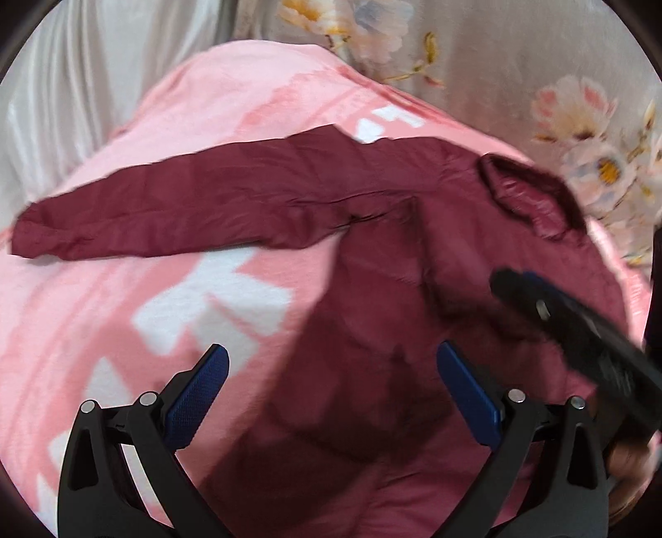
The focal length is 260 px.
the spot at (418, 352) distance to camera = 15 centimeters
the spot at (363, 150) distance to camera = 27 centimeters
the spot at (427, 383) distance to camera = 14 centimeters
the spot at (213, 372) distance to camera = 9 centimeters
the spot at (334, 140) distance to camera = 27 centimeters
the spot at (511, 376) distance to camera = 14 centimeters
